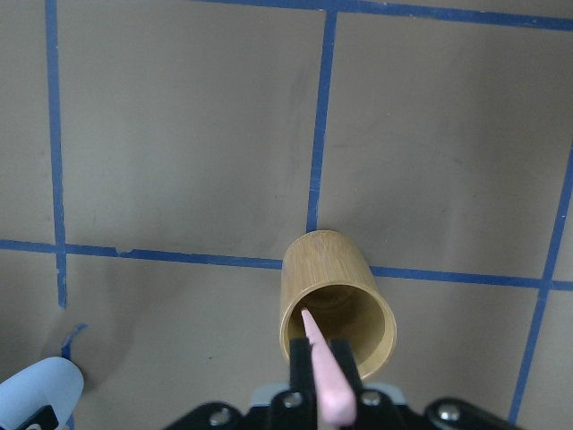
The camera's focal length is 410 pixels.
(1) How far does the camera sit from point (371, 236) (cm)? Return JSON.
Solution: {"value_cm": 40.3}
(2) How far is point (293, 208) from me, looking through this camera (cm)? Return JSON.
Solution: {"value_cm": 39.7}
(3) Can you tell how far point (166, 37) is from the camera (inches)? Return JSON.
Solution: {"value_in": 14.3}
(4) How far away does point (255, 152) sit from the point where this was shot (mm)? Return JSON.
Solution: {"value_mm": 385}
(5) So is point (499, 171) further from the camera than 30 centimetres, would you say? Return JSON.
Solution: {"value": true}
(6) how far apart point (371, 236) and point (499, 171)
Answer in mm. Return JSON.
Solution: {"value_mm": 133}
